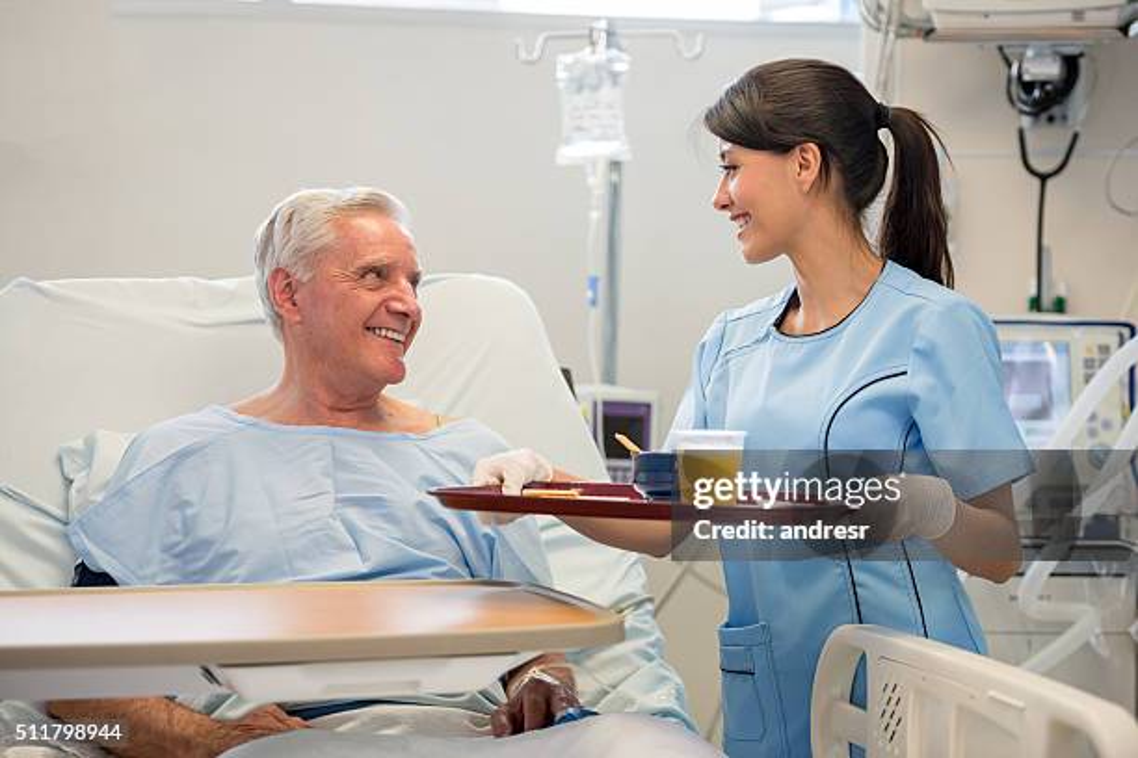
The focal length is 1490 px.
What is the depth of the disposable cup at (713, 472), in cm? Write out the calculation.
Endpoints: (709, 430), (709, 504)
True span ≈ 8.1 cm
Apparent span = 504 − 430 = 74 px
Distance from the camera = focal length × true span / apparent span = 1490 × 8.1 / 74 = 163.1 cm
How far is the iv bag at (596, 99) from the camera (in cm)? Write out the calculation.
Endpoints: (590, 47), (590, 162)
True span ≈ 23.4 cm
Apparent span = 162 − 47 = 115 px
Distance from the camera = focal length × true span / apparent span = 1490 × 23.4 / 115 = 303.2 cm
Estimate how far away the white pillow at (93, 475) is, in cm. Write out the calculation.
Endpoints: (117, 431), (68, 520)
True span ≈ 15.2 cm
Apparent span = √((117 − 68)² + (520 − 431)²) = 102 px
Distance from the camera = focal length × true span / apparent span = 1490 × 15.2 / 102 = 222.0 cm
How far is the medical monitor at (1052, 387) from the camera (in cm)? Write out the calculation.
Endpoints: (1003, 380), (1137, 380)
True span ≈ 28.1 cm
Apparent span = 1137 − 1003 = 134 px
Distance from the camera = focal length × true span / apparent span = 1490 × 28.1 / 134 = 312.5 cm
